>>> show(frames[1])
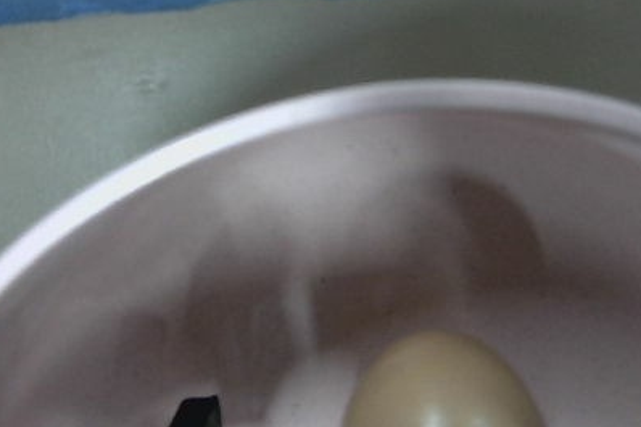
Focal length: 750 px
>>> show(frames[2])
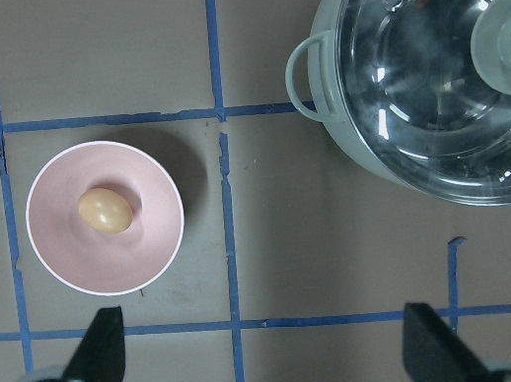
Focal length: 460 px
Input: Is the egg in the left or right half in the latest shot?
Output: Left.
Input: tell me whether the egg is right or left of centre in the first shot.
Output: Right.
